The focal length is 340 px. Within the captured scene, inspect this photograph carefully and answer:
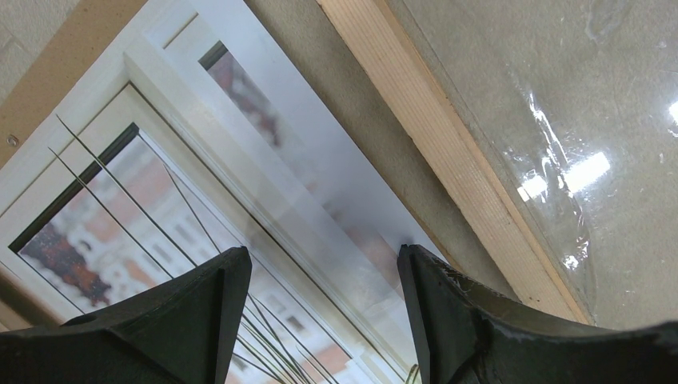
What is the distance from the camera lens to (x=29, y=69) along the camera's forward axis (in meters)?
0.143

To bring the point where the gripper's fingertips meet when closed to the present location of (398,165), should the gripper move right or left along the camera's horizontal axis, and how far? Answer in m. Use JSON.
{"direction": "right", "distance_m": 0.030}

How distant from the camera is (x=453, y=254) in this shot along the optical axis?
0.497 ft

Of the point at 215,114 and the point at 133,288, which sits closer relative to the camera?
the point at 215,114

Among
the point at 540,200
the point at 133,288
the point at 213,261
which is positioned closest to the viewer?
the point at 213,261

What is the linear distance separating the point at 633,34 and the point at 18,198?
26.8cm

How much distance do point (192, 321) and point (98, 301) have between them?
12.3 cm

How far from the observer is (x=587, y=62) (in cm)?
12.5

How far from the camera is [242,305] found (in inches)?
5.46

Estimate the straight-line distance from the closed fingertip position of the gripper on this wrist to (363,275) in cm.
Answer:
2.3

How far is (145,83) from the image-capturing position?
0.139 m

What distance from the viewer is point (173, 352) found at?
0.084 m

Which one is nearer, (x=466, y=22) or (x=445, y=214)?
(x=466, y=22)

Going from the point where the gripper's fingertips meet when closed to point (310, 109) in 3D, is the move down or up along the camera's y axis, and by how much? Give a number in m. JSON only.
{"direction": "up", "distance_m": 0.059}

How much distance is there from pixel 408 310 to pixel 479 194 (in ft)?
0.200

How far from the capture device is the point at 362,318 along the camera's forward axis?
166mm

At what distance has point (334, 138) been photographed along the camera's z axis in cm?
13.9

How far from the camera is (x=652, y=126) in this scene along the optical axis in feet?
0.426

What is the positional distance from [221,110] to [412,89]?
7.6 centimetres

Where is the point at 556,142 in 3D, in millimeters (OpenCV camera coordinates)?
(84, -21, 134)

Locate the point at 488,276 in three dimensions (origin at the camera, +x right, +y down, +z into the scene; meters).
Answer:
(0.065, 0.036, 0.153)

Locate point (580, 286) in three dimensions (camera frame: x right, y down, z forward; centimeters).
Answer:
(10.6, 4.1, 15.3)

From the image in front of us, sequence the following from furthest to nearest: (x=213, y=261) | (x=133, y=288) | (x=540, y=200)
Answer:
(x=133, y=288), (x=540, y=200), (x=213, y=261)

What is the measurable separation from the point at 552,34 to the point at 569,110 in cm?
2.9

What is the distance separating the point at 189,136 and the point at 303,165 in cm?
5.0

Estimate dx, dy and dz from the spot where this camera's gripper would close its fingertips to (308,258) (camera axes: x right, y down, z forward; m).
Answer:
(-0.009, 0.004, 0.010)
